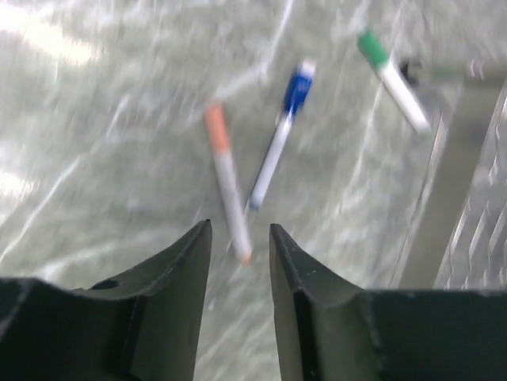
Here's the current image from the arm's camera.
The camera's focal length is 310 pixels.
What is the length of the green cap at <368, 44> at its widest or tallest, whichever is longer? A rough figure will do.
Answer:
3 centimetres or so.
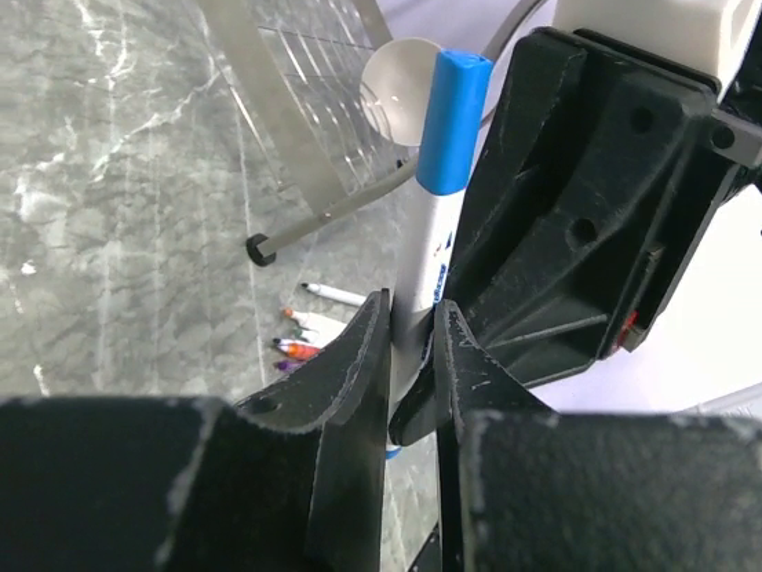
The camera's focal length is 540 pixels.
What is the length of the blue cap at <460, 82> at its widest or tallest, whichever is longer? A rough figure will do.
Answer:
3 centimetres or so.
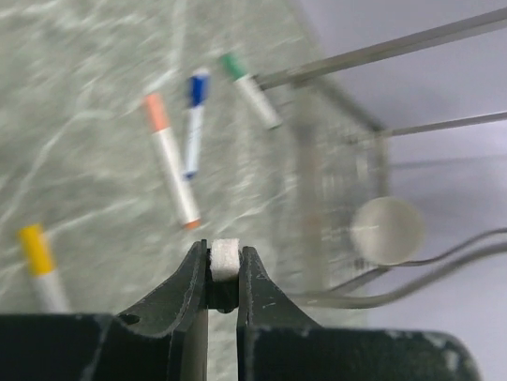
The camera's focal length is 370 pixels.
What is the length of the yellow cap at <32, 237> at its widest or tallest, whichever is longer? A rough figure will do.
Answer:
3 centimetres or so.
